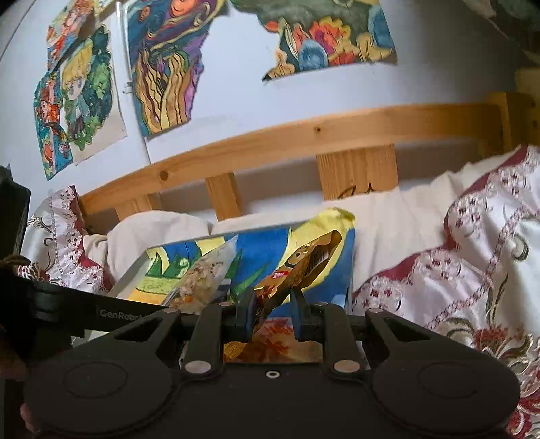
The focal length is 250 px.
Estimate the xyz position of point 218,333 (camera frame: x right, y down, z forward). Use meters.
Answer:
(-0.016, 0.035, 0.072)

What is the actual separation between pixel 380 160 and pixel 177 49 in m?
0.439

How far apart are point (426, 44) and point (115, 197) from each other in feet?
2.275

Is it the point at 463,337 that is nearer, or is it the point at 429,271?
the point at 463,337

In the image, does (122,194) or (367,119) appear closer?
(367,119)

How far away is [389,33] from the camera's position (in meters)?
0.310

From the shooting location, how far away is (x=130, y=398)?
0.124ft

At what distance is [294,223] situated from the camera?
318 millimetres

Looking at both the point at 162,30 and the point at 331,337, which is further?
the point at 162,30

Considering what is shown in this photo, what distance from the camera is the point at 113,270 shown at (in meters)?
0.397

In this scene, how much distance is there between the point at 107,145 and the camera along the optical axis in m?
0.529

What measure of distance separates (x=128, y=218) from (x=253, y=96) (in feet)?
1.136

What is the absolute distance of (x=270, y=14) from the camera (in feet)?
1.134

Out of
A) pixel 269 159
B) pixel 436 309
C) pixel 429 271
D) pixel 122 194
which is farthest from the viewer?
pixel 122 194

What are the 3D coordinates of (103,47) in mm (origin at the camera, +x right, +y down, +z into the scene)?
(-424, -447, 431)

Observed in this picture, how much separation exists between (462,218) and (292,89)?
1.103 feet

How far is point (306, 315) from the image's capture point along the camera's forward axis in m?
0.096

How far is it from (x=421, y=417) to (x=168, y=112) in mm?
558

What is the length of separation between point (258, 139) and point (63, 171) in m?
0.686

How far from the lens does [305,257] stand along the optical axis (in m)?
0.154

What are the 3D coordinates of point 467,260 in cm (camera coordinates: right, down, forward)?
(17.3, 3.4, 17.1)

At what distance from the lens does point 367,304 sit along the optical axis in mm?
200

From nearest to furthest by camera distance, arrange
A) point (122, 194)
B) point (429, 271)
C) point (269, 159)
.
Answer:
1. point (429, 271)
2. point (269, 159)
3. point (122, 194)
